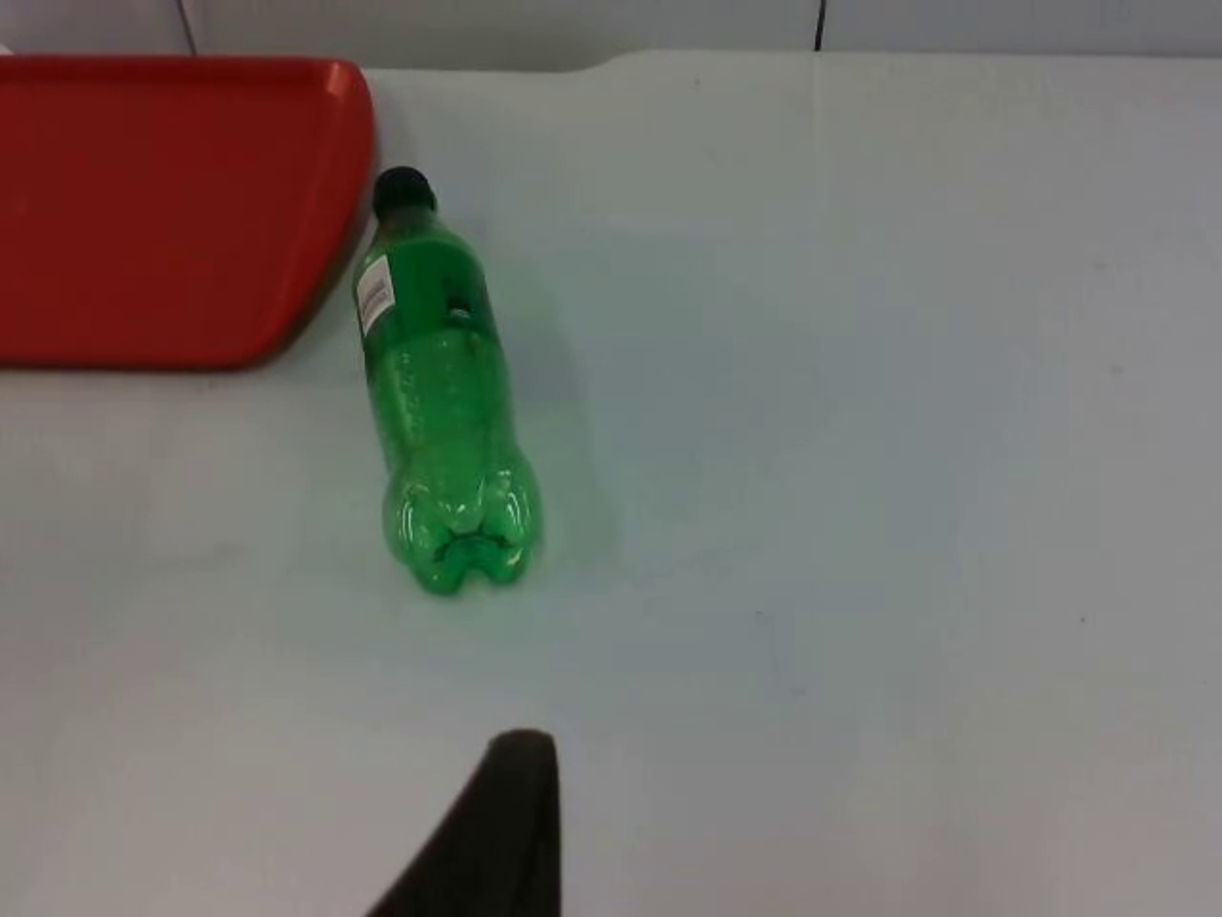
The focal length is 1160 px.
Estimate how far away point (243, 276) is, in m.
0.60
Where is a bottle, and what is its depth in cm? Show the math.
Position in the image: (461, 507)
Edges: (370, 387), (506, 369)
Apparent size = sqrt((506 - 370)^2 + (387 - 369)^2) = 137 px
Actual size: about 5.8 cm
Distance = focal length * actual size / apparent size = 1160 * 5.8 / 137 = 49.1 cm
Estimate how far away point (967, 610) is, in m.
0.47
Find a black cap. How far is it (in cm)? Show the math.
Position in the image: (401, 186)
Edges: (372, 195), (429, 185)
Apparent size = sqrt((429 - 372)^2 + (195 - 185)^2) = 58 px
Actual size: about 2.8 cm
Distance = focal length * actual size / apparent size = 1160 * 2.8 / 58 = 56.0 cm
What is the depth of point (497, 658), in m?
0.46
